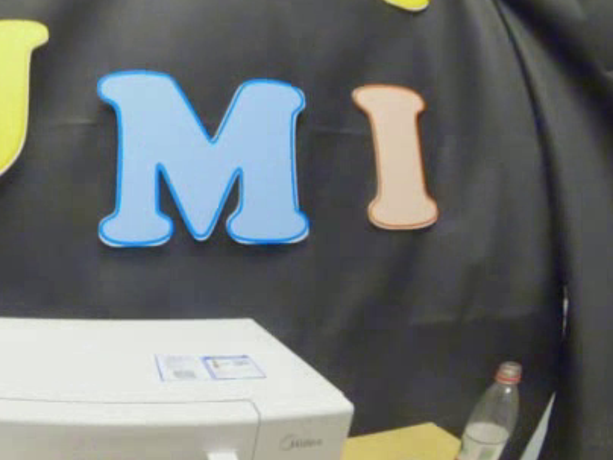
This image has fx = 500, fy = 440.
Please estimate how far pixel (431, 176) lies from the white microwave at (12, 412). It's about 942 mm.
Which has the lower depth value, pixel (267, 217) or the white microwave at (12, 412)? Closer: the white microwave at (12, 412)
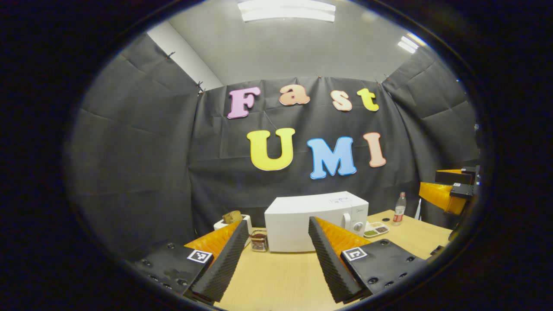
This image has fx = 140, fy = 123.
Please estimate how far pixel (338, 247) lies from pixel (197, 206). It's about 1089 mm.
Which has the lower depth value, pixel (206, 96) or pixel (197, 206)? Closer: pixel (197, 206)
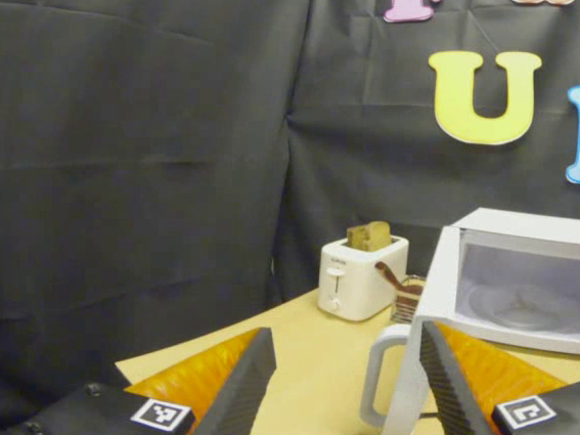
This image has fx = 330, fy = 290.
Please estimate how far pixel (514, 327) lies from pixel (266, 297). It's about 870 mm.
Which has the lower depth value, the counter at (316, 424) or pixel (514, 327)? Closer: the counter at (316, 424)
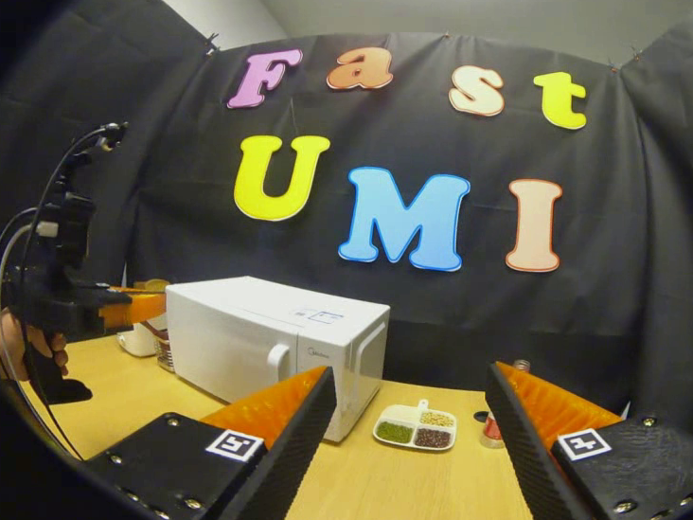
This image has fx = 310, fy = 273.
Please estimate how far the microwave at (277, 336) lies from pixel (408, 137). It's about 753 mm.
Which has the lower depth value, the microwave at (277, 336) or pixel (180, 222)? Closer: the microwave at (277, 336)
